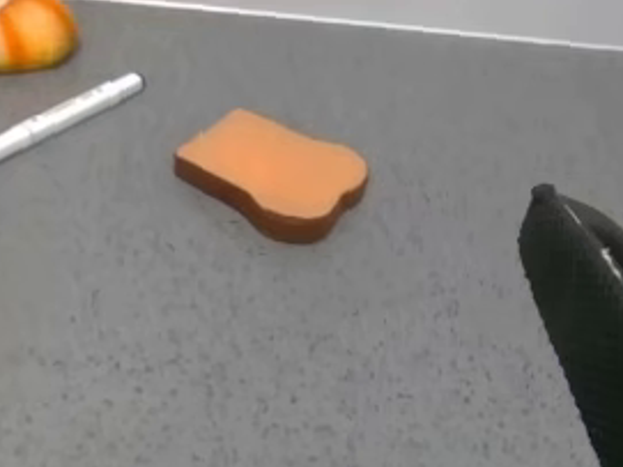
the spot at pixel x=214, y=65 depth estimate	0.629 metres
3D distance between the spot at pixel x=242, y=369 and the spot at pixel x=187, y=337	0.036 metres
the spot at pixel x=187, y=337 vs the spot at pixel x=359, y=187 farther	The spot at pixel x=359, y=187
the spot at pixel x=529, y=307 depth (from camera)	0.469 metres
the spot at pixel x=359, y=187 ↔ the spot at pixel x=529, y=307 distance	0.128 metres
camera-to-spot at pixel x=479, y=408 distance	0.404 metres
